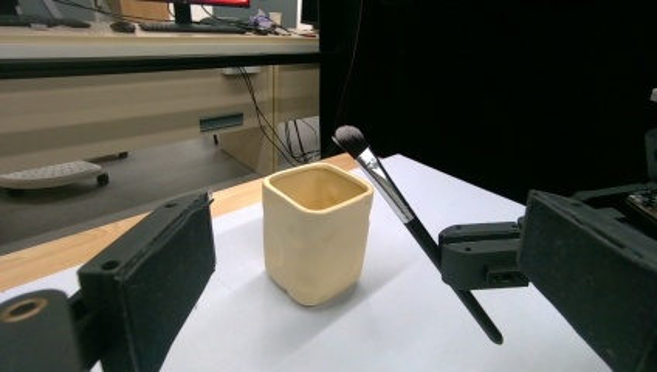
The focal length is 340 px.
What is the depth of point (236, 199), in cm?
51.4
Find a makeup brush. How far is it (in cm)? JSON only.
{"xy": [347, 138], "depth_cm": 14.8}
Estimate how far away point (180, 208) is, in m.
0.083
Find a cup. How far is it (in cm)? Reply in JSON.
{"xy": [318, 197], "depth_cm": 35.9}
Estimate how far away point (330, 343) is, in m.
0.287
